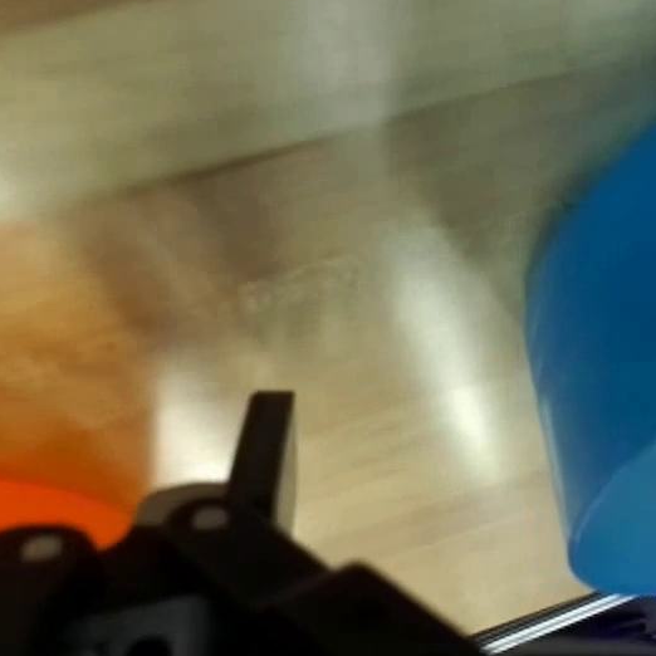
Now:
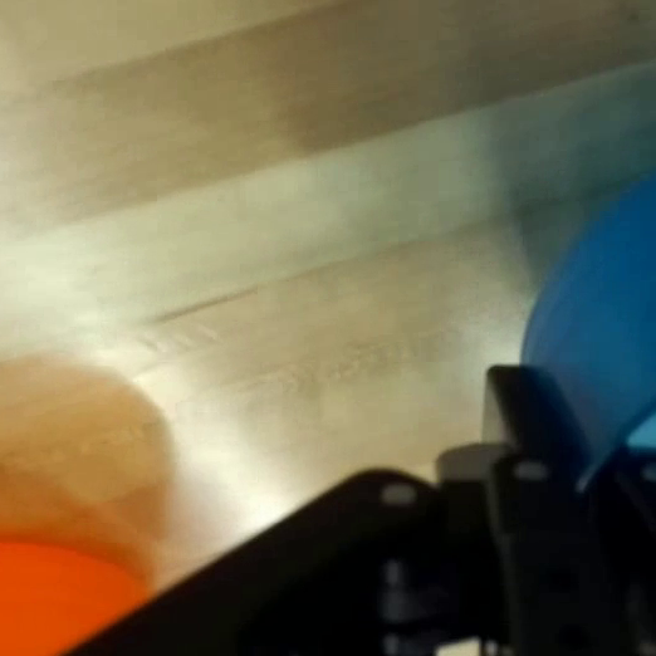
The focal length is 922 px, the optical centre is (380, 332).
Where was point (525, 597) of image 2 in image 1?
on the gripper
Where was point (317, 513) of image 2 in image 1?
on the gripper
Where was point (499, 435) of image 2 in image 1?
on the gripper
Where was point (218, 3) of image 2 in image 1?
out of view
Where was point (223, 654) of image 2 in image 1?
on the gripper
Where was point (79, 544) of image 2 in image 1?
[66, 479]
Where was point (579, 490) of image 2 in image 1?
on the gripper
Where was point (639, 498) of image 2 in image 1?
on the gripper
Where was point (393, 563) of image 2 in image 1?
on the gripper
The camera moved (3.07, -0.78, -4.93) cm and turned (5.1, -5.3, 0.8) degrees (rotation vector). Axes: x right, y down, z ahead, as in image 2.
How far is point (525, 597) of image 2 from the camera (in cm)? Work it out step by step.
Match in image 1: it moves with the camera, so can't triangulate
Estimated depth ~ 9.3 cm
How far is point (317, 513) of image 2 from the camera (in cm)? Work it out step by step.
Match in image 1: it moves with the camera, so can't triangulate
Estimated depth ~ 11.4 cm
